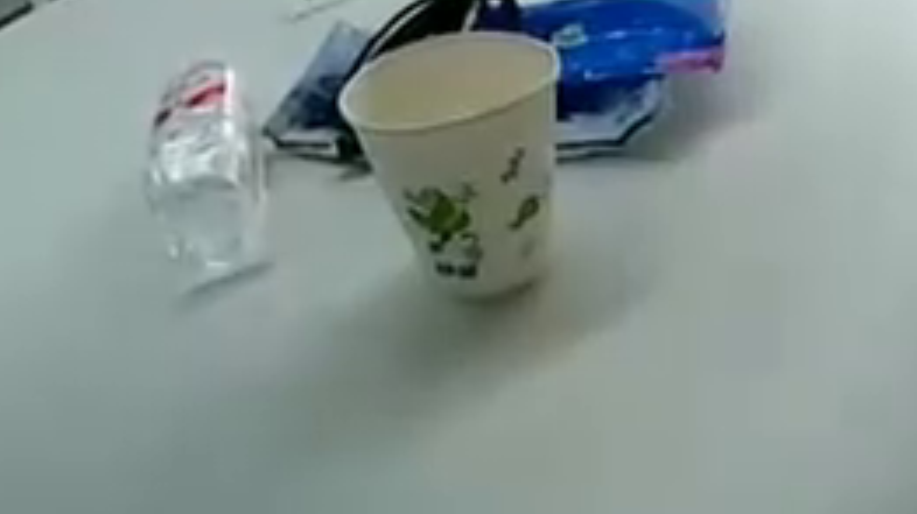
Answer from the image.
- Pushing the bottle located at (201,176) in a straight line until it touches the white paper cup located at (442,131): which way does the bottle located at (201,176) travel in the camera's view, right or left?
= right
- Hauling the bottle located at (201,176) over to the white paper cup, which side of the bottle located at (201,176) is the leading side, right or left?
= right
